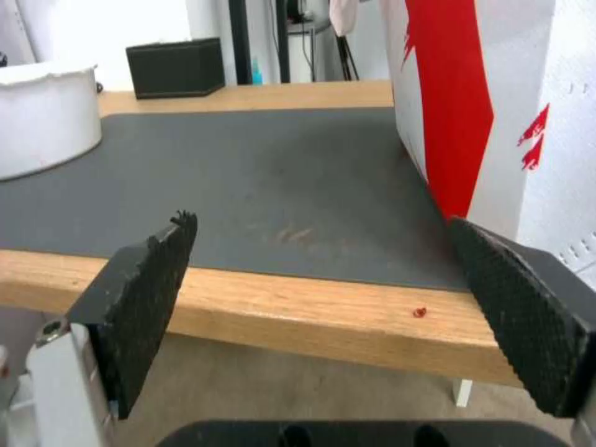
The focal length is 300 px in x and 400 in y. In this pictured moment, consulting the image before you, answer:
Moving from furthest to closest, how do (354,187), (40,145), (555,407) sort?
(40,145)
(354,187)
(555,407)

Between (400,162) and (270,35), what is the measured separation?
130.6 cm

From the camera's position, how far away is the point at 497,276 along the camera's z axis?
96mm

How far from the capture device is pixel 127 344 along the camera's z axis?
0.080 m

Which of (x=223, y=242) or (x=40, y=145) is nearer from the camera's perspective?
(x=223, y=242)

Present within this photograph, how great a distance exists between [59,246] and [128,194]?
87 millimetres

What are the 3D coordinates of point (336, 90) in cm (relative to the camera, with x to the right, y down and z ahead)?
(8.8, -22.8, 70.0)

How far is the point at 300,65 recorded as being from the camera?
183.8 cm

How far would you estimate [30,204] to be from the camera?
0.354 m

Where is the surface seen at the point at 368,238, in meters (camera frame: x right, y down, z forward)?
(0.061, 0.011, 0.265)

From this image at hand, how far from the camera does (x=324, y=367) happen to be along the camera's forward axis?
1.160m

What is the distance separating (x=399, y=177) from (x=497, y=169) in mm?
171

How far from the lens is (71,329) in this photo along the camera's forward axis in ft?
0.231

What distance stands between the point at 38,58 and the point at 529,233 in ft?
4.245

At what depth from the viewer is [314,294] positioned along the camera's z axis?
0.736 feet

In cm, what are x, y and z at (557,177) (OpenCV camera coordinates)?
(14.0, -1.8, 16.1)

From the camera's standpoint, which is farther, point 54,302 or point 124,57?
point 124,57

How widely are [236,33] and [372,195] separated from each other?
0.797m

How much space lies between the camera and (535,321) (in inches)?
3.19

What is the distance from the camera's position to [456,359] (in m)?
0.193

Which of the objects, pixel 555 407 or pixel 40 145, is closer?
pixel 555 407

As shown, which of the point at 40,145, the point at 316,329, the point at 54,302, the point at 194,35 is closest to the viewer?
the point at 316,329

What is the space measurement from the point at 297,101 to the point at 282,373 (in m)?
0.819
